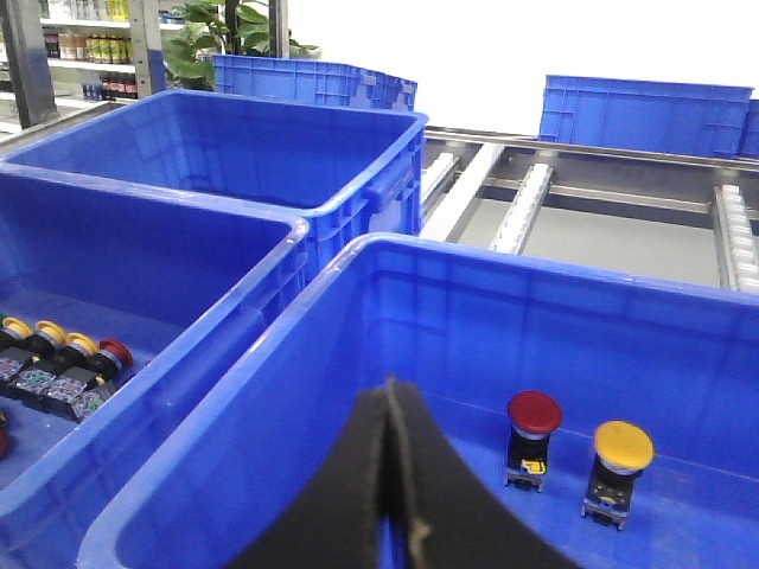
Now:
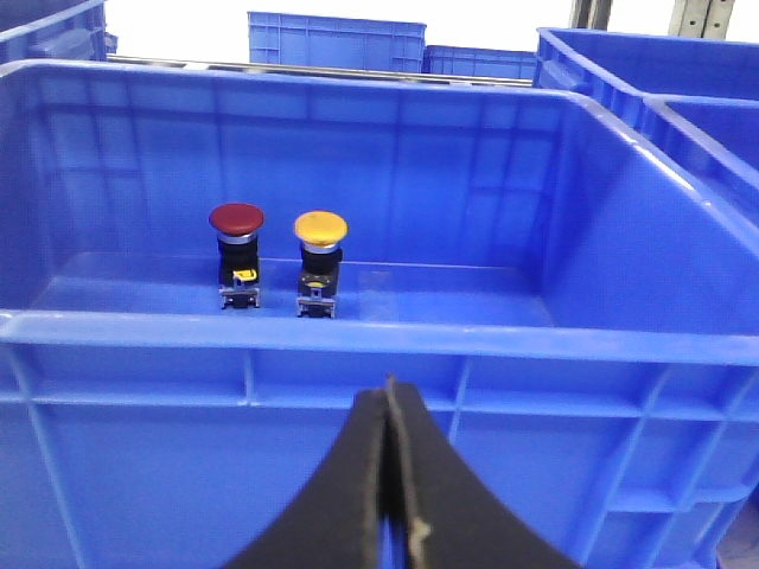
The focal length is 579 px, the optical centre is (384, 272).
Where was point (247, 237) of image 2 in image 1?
[541, 436]
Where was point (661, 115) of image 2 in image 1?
out of view
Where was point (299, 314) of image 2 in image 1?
[583, 514]
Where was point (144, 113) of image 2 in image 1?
[459, 288]
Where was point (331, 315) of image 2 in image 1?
[618, 527]
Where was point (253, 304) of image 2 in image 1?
[535, 487]
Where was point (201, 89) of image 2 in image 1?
[515, 275]
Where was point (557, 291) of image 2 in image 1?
out of view
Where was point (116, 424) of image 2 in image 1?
out of view
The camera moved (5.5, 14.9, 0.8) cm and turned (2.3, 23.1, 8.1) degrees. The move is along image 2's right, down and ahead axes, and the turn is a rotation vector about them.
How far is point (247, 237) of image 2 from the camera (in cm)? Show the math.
Same point in image 1: (541, 436)
Lens distortion: small
Corrected for the turn = (541, 436) rotated by (-2.3, -23.1, -8.1) degrees = (327, 449)
Disparity in y = 449 - 237 = 212 px
Pixels from centre = 449 - 272 = 177 px
Depth = (focal length * move down - pixels from centre * move ahead) / disparity = (579 * 14.9 - 177 * 0.8) / 212 = (8627.1 - 141.6) / 212 = 8485.5 / 212 = 40.0 cm
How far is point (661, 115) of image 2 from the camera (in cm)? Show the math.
Same point in image 1: out of view, so can't triangulate
Estimated depth ~ 39.7 cm
